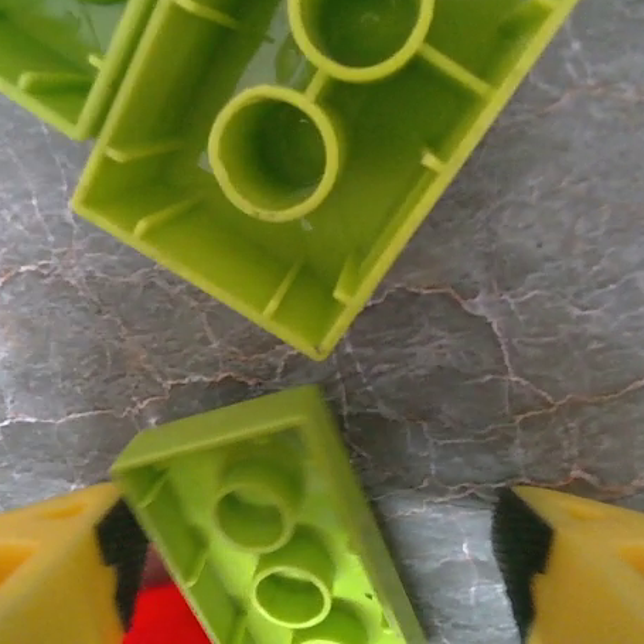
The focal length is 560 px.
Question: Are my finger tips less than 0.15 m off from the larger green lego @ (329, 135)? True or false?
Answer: true

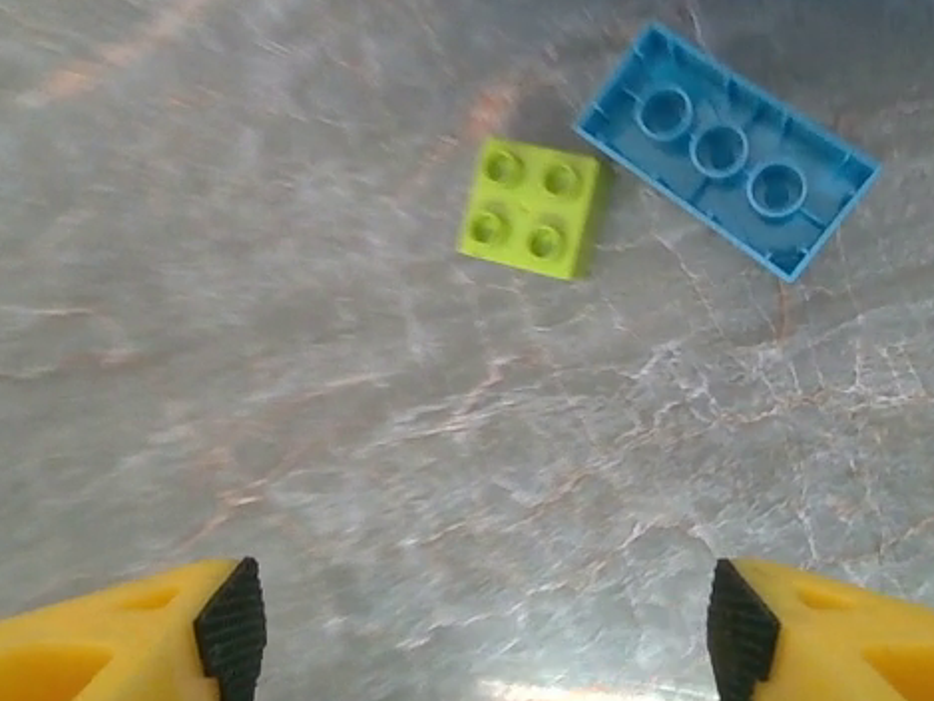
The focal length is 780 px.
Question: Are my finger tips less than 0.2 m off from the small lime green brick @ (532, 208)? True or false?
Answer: true

